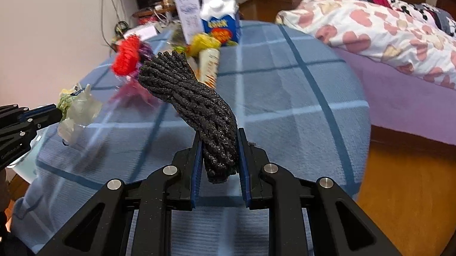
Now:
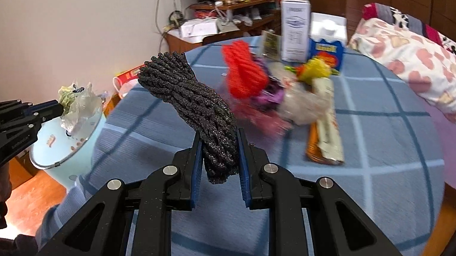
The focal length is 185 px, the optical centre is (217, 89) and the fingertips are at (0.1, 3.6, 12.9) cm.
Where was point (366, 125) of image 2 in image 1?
[250, 80]
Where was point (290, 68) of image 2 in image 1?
[182, 48]
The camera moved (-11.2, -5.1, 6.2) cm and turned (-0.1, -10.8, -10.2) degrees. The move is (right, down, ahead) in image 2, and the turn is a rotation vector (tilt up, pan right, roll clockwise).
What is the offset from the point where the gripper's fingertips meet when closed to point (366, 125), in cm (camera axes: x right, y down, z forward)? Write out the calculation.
Same point in image 1: (250, 80)
Lens distortion: too large to triangulate
Estimated depth: about 19.7 cm
Right of the camera: about 21.4 cm
Down from the camera: about 5.1 cm
From the fingertips = (right, down, depth) - fingertips = (21.4, 5.1, 19.7) - (0.1, 3.6, 12.9) = (21.3, 1.5, 6.8) cm
If I closed now, would that point be between the fingertips? no
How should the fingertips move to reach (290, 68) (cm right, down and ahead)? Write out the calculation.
Same point in image 1: (182, 48)
Lens distortion: too large to triangulate
Estimated depth: about 30.3 cm
Right of the camera: about 12.7 cm
Down from the camera: about -3.6 cm
From the fingertips = (right, down, depth) - fingertips = (12.7, -3.6, 30.3) - (0.1, 3.6, 12.9) = (12.6, -7.2, 17.4) cm
If I closed now, would that point be between the fingertips? no
